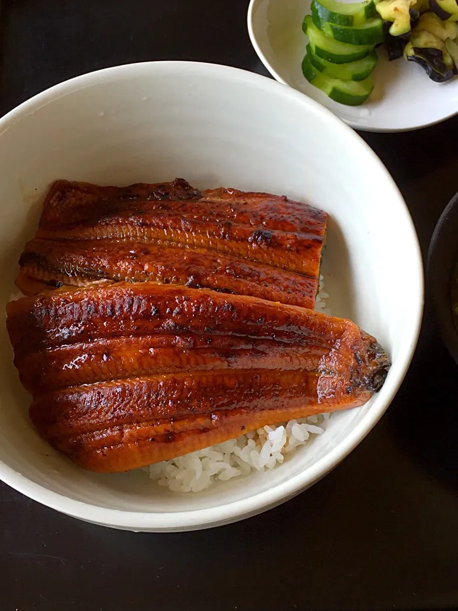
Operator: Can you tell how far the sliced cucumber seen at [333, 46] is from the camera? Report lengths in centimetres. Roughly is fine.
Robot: ~40 cm.
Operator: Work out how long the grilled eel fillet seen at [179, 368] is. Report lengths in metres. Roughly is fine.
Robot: ~0.13 m.
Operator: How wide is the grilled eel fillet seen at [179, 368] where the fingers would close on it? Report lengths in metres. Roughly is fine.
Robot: ~0.06 m.
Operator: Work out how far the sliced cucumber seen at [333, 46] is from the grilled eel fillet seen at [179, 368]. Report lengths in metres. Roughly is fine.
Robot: ~0.18 m.
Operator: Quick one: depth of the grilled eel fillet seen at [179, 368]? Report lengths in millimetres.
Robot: ~316 mm.
